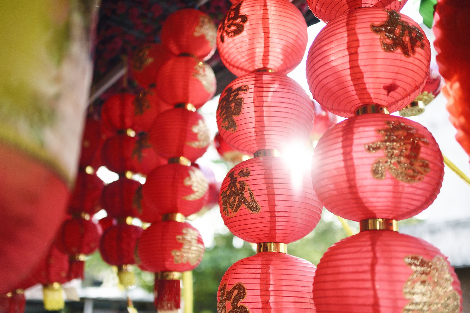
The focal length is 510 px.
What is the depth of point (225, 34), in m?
1.037
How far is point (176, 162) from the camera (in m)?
1.384
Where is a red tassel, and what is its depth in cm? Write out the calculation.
Pixel: (168, 295)
Endpoints: (166, 310), (170, 280)
Apparent size = sqrt((170 - 166)**2 + (310 - 280)**2) = 30 px
Real size ~ 7.7 cm
Depth = focal length * real size / apparent size = 510 * 7.7 / 30 = 130.9 cm
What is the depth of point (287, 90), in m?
0.956
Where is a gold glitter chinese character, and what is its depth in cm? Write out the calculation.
Pixel: (399, 153)
Endpoints: (385, 121), (412, 182)
Apparent size = sqrt((412 - 385)**2 + (182 - 121)**2) = 67 px
Real size ~ 9.5 cm
Depth = focal length * real size / apparent size = 510 * 9.5 / 67 = 72.3 cm
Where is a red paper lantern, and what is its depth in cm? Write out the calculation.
Pixel: (377, 168)
Endpoints: (311, 171), (443, 165)
Apparent size = sqrt((443 - 311)**2 + (171 - 165)**2) = 132 px
Real size ~ 19.0 cm
Depth = focal length * real size / apparent size = 510 * 19.0 / 132 = 73.4 cm
